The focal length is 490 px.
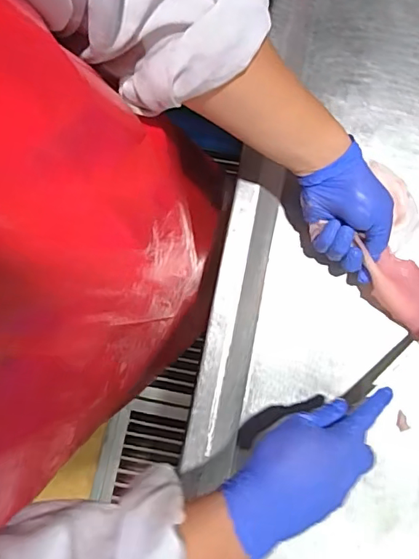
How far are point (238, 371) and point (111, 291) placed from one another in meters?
0.255

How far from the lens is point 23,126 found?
223 millimetres

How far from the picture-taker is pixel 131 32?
32.5 cm

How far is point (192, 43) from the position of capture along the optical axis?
1.085 feet

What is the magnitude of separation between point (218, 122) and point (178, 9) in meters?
0.105

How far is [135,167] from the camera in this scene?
31.8 cm

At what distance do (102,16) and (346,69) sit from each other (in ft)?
1.145

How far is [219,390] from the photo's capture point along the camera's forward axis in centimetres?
51.2

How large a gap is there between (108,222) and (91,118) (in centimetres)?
6.0

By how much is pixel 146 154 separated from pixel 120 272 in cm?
8.2

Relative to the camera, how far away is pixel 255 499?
383 millimetres

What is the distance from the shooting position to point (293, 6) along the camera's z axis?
54.5 centimetres

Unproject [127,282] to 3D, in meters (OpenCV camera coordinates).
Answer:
(-0.048, -0.001, 0.316)

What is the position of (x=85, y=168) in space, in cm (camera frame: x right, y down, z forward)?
(-6.4, -6.2, 27.1)

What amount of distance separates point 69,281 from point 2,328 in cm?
4.4

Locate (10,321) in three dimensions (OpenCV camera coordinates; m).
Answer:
(-0.085, 0.016, 0.238)

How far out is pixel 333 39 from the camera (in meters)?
0.545

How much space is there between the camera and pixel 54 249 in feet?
0.838
